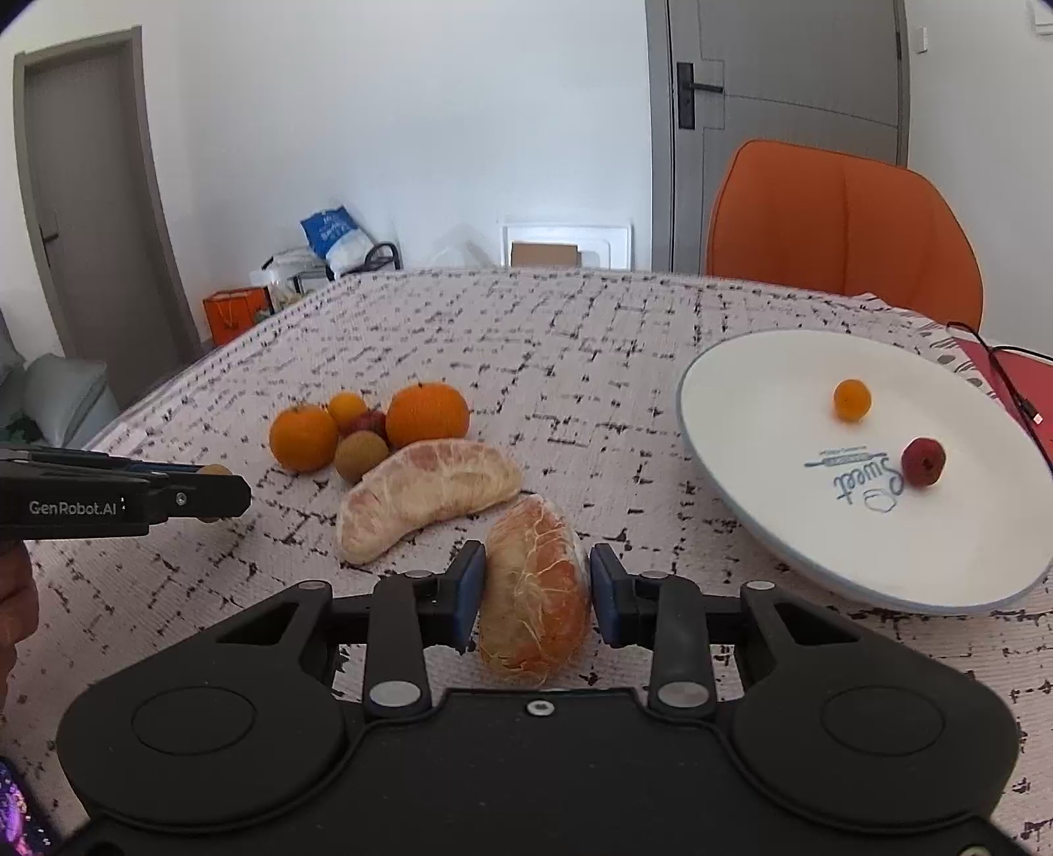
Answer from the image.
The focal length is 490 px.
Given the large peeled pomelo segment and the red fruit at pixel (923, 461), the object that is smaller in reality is the red fruit.
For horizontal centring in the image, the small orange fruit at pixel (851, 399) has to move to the left.
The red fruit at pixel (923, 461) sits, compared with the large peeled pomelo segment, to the right in the photo.
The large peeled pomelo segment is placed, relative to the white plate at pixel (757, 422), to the left in this shot.
